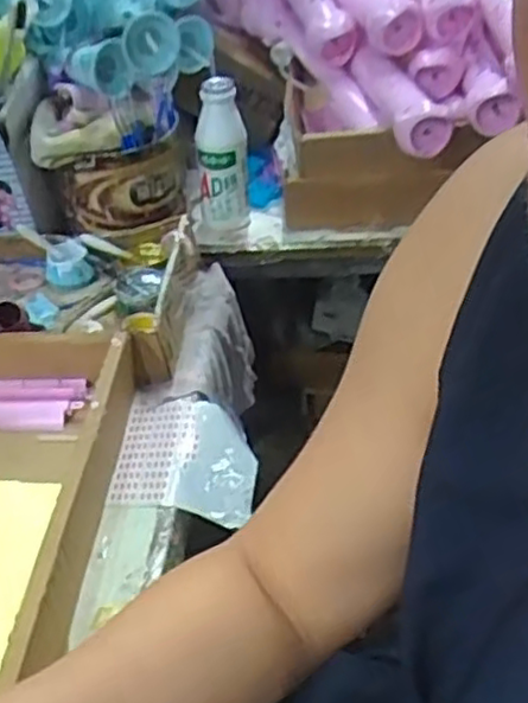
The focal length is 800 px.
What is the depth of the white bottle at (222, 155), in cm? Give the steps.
Edge pixels: (220, 76), (222, 234)
True size ≈ 15.8 cm
Apparent size = √((222 - 220)² + (234 - 76)²) = 158 px
Distance = focal length · true size / apparent size = 800 · 15.8 / 158 = 80.0 cm
